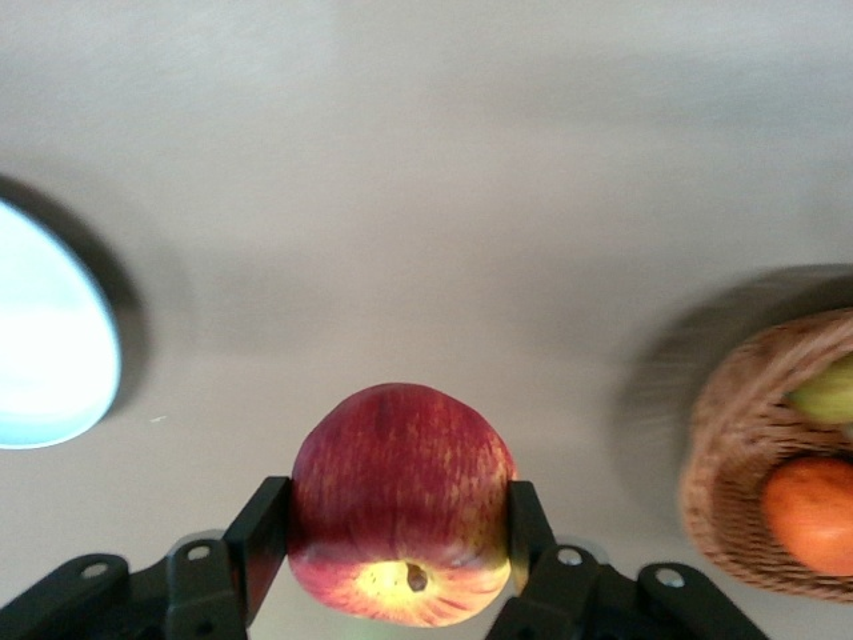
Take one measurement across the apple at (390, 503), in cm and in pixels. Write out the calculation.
Physical size ≈ 6.0 cm
Edge pixels: (291, 497), (506, 510)
Apparent size = √((506 − 291)² + (510 − 497)²) = 215 px
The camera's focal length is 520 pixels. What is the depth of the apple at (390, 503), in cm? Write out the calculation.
Distance from the camera = focal length × physical size ÷ apparent size = 520 × 6.0 ÷ 215 = 14.5 cm
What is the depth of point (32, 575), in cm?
47.8
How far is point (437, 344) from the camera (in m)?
0.36
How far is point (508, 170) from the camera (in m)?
0.30
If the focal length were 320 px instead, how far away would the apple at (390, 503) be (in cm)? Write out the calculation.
Distance from the camera = focal length × physical size ÷ apparent size = 320 × 6.0 ÷ 215 = 8.9 cm
